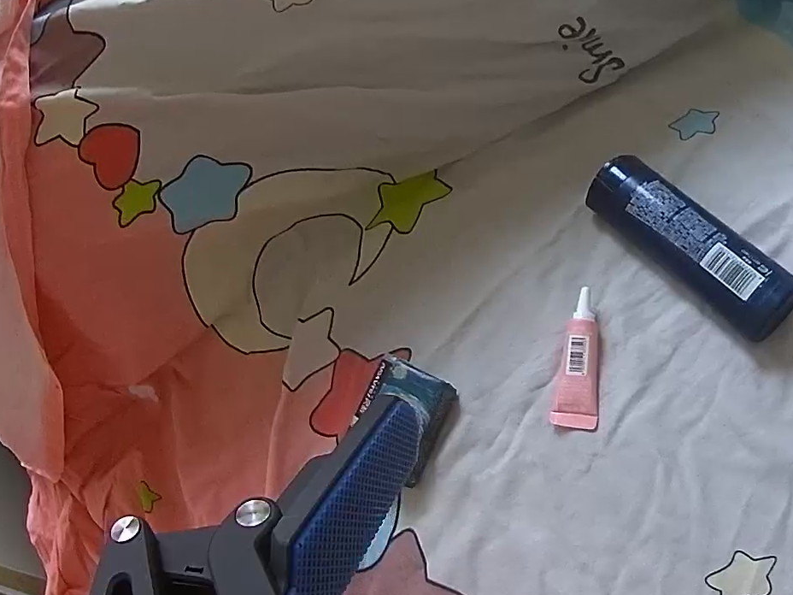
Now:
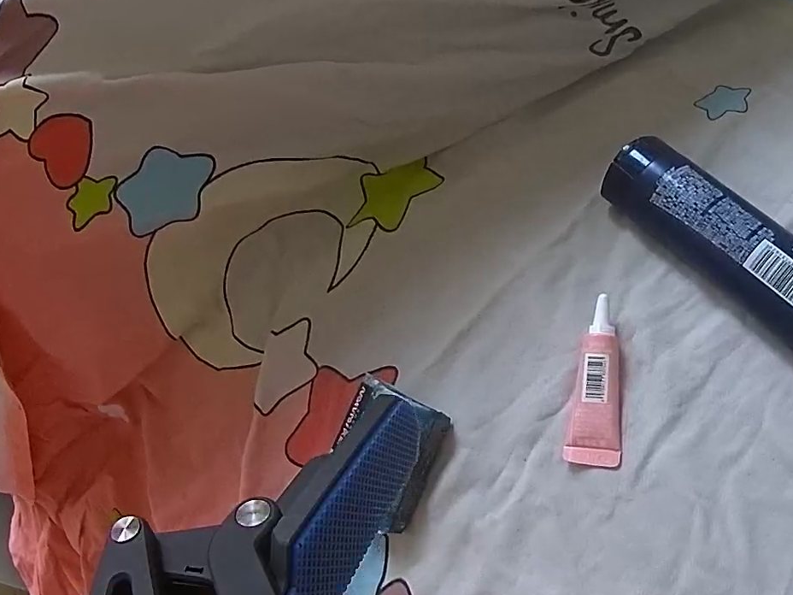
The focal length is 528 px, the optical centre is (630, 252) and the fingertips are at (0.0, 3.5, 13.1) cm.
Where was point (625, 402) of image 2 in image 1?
[601, 376]
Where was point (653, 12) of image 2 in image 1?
[635, 43]
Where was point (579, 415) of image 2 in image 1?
[564, 386]
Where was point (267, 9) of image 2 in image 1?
[300, 40]
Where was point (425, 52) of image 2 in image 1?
[438, 81]
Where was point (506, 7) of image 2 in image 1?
[506, 42]
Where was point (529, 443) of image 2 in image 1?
[521, 410]
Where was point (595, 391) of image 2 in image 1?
[577, 366]
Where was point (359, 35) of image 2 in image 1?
[381, 65]
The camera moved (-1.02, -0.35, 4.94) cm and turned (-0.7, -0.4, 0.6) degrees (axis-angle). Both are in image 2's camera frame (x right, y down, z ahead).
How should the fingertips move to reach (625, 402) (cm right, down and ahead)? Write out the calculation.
Match in image 1: (601, 376)
Lens distortion: small
With the camera's turn undone = (601, 376) rotated by (0.7, 0.4, -0.6) degrees = (606, 369)
Shift in y = 369 - 402 = -33 px
Pixels from centre = 369 - 252 = 117 px
Depth = (focal length × move down - pixels from centre × move ahead) / shift = (528 × (-0.35) - 117 × 4.94) / (-33) = (-184.8 - 577.98) / (-33) = -762.78 / (-33) = 23.1 cm
Right of the camera ≈ -0.3 cm
Down from the camera ≈ 6.7 cm
From the fingertips = (right, down, depth) - fingertips = (-0.3, 6.7, 23.1) - (0.0, 3.5, 13.1) = (-0.3, 3.2, 10.0) cm
Between the fingers? no
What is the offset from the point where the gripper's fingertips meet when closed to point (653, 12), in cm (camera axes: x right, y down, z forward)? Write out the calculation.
Match in image 1: (635, 43)
Lens distortion: too large to triangulate
Depth ≈ 30.6 cm
Right of the camera ≈ 1.4 cm
Down from the camera ≈ -15.1 cm
From the fingertips = (right, down, depth) - fingertips = (1.4, -15.1, 30.6) - (0.0, 3.5, 13.1) = (1.4, -18.6, 17.5) cm
Between the fingers? no
